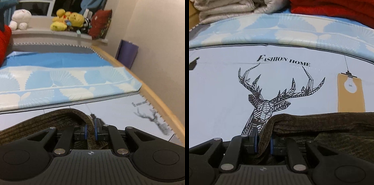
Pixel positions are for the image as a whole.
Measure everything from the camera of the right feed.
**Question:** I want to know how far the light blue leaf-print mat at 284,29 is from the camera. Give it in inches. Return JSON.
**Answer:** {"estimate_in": 14.7}

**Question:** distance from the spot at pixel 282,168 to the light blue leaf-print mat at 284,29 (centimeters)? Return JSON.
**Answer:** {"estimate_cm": 40.0}

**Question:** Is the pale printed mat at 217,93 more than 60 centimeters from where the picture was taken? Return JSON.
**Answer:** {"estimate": false}

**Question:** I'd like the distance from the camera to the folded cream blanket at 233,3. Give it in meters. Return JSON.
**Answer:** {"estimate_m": 0.478}

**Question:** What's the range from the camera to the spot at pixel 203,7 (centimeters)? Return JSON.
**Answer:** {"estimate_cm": 49.5}

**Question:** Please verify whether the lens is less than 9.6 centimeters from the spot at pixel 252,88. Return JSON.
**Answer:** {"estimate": false}

